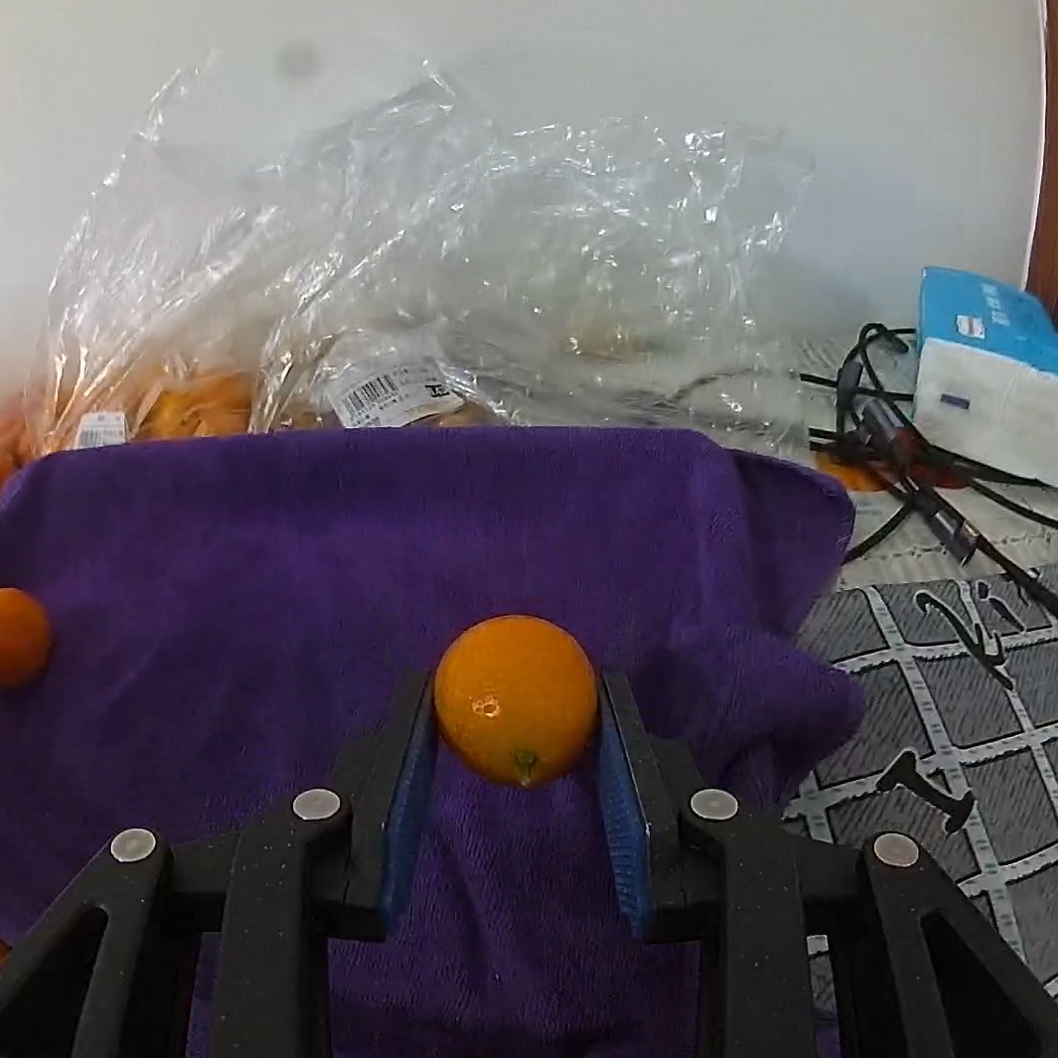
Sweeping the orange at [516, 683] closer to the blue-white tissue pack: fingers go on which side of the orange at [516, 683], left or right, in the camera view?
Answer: left
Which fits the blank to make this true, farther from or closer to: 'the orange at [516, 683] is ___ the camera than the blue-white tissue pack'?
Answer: closer to
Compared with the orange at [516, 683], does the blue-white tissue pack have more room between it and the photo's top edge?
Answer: no
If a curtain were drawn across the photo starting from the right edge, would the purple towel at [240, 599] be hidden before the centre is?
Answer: no
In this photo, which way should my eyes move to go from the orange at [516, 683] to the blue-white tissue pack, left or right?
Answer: right
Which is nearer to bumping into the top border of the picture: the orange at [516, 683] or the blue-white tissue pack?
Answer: the blue-white tissue pack
